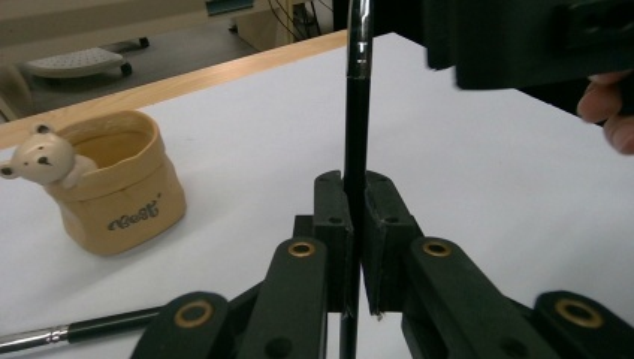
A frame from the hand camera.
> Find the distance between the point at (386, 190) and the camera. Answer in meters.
0.095 meters
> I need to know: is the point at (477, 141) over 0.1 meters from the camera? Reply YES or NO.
YES
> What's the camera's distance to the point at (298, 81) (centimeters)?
43.0 centimeters
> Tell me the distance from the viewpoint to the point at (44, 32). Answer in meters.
1.084 meters
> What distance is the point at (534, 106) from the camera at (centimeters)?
38.8 centimeters
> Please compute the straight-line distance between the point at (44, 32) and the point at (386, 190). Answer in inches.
57.2 inches
